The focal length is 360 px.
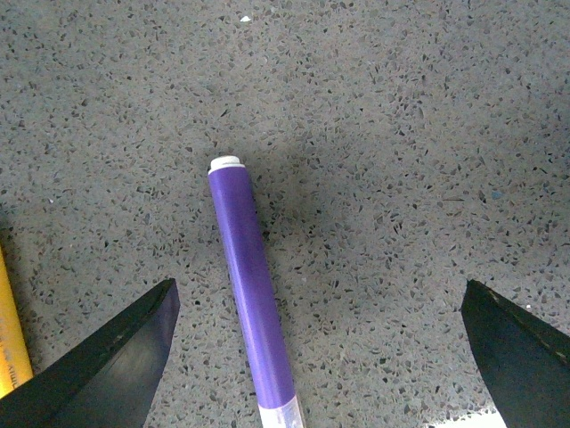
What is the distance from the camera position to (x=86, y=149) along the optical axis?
0.16 metres

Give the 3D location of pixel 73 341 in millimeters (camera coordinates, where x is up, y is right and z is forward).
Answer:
(-52, -90, 149)

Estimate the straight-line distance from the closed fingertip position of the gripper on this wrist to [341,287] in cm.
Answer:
4.8

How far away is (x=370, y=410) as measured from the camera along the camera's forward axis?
0.14 m

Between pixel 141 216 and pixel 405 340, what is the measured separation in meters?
0.12

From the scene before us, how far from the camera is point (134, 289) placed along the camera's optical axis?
15.0 centimetres

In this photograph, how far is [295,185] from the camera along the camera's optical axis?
150 millimetres

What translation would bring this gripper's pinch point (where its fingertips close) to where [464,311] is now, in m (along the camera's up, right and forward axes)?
(-0.005, 0.043, 0.000)

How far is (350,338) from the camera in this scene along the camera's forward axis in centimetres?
14.5

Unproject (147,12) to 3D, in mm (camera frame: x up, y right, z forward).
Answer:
(93, -62, 160)

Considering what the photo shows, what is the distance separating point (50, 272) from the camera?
0.500 ft

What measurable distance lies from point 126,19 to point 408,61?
0.13 m

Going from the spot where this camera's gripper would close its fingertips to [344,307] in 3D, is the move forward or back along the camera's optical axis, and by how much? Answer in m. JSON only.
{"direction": "forward", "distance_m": 0.044}

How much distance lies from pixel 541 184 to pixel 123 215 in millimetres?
176

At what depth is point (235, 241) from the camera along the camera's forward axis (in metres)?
0.14

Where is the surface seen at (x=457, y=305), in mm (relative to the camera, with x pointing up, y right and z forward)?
(-35, 70, 144)

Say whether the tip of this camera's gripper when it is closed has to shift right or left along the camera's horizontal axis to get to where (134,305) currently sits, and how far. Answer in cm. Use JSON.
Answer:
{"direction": "left", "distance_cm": 4.5}

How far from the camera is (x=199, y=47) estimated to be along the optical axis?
0.514ft

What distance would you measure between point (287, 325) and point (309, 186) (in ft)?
0.19

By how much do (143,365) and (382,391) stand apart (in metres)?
0.10

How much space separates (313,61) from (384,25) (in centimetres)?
3.4

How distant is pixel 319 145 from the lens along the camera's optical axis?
0.15 meters
